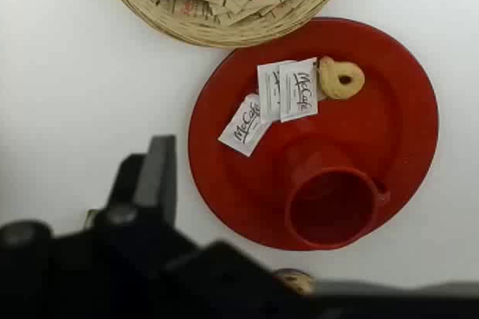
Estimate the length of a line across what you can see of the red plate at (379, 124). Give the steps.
True size ≈ 27.1 cm
Opposite edges: (196, 183), (431, 89)
Apparent size = √((431 - 196)² + (183 - 89)²) = 253 px
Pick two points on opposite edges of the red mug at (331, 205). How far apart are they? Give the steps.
True size ≈ 11.2 cm
Opposite edges: (281, 159), (362, 235)
Apparent size = √((362 - 281)² + (235 - 159)²) = 111 px
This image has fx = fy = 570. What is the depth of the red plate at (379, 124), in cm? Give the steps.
Distance from the camera = focal length · true size / apparent size = 570 · 27.1 / 253 = 61.1 cm
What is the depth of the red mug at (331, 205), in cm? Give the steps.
Distance from the camera = focal length · true size / apparent size = 570 · 11.2 / 111 = 57.5 cm
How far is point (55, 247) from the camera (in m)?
0.109
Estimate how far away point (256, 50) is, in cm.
58.0
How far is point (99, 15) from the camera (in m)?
0.558
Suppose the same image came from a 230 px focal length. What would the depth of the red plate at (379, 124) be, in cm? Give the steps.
Distance from the camera = focal length · true size / apparent size = 230 · 27.1 / 253 = 24.6 cm
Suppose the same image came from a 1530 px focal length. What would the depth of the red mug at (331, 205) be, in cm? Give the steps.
Distance from the camera = focal length · true size / apparent size = 1530 · 11.2 / 111 = 154.4 cm
